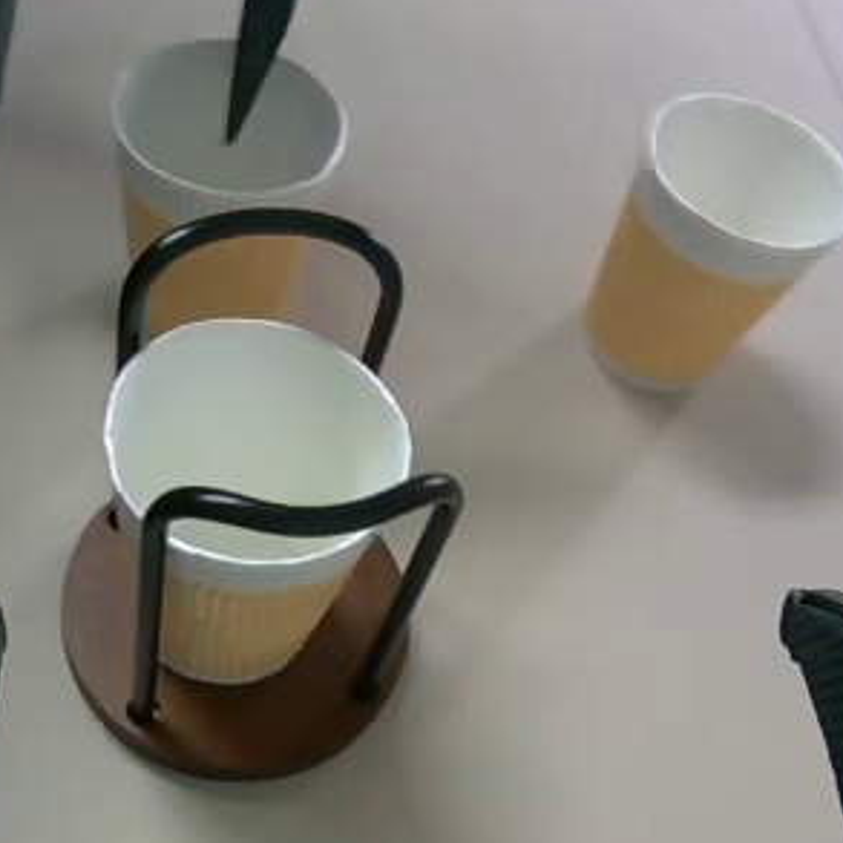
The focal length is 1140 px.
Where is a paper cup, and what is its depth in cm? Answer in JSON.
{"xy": [743, 197], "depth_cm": 40.9}
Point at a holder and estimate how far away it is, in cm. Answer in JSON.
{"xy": [266, 729], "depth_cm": 32.5}
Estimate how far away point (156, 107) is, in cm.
36.4
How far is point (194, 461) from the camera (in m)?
0.293
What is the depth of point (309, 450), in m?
0.290
